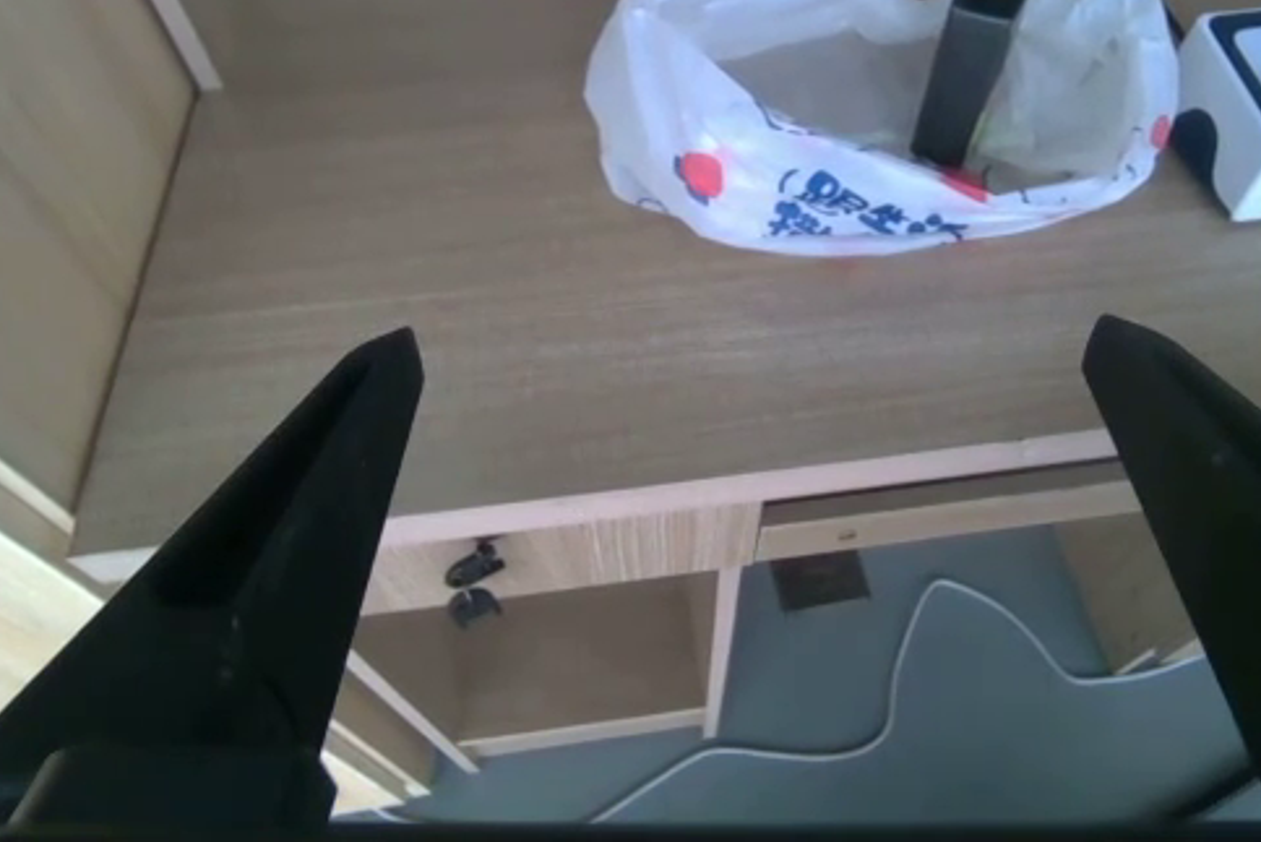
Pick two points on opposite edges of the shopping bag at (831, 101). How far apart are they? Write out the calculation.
True size ≈ 30.3 cm
Endpoints: (588, 78), (1168, 134)
Size in pixels = √((1168 - 588)² + (134 - 78)²) = 583 px
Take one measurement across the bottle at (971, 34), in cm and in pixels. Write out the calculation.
True size ≈ 3.6 cm
Endpoints: (944, 25), (1010, 48)
Size in pixels = √((1010 - 944)² + (48 - 25)²) = 70 px
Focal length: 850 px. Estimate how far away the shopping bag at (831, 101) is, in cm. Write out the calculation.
Distance from the camera = focal length · true size / size in pixels = 850 · 30.3 / 583 = 44.2 cm
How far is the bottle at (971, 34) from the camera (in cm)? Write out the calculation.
Distance from the camera = focal length · true size / size in pixels = 850 · 3.6 / 70 = 43.7 cm
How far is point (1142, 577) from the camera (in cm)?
93.6
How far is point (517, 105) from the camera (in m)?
0.535
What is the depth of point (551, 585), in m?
0.509
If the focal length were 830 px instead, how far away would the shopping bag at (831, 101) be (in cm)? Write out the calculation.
Distance from the camera = focal length · true size / size in pixels = 830 · 30.3 / 583 = 43.1 cm
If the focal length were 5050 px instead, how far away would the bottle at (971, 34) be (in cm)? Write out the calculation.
Distance from the camera = focal length · true size / size in pixels = 5050 · 3.6 / 70 = 259.7 cm
